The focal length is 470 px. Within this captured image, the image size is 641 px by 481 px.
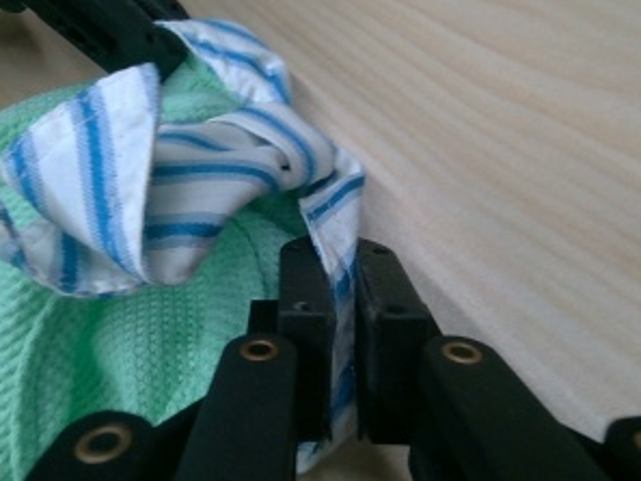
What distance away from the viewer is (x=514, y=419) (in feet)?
0.187

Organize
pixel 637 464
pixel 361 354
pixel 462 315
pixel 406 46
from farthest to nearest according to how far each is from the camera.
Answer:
pixel 406 46
pixel 462 315
pixel 361 354
pixel 637 464

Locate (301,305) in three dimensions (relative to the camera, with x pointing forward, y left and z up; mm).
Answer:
(76, 3, -10)

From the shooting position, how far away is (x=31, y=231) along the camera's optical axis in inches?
3.03

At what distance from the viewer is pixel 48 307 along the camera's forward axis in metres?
0.089

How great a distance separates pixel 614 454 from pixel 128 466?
5.5cm

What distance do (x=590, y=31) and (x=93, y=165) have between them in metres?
0.154

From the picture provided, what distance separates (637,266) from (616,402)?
0.033 metres

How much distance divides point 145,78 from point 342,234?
0.156 ft

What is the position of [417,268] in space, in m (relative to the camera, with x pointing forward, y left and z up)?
(0.121, -0.024, -0.007)

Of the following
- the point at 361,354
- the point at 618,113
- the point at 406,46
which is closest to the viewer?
the point at 361,354

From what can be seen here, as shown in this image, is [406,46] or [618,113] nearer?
[618,113]

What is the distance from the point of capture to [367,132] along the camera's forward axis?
14.3 cm

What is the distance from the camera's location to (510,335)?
0.367ft

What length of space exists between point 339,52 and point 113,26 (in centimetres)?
7.2

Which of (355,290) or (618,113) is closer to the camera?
(355,290)

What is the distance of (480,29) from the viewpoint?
158mm

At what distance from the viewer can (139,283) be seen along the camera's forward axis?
0.082 m

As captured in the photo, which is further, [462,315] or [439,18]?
[439,18]

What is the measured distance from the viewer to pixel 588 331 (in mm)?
111

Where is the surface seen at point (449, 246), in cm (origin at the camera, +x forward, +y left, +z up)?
(12.3, -3.3, -0.2)

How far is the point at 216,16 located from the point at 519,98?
0.366ft

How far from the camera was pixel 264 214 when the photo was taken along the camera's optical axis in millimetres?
110
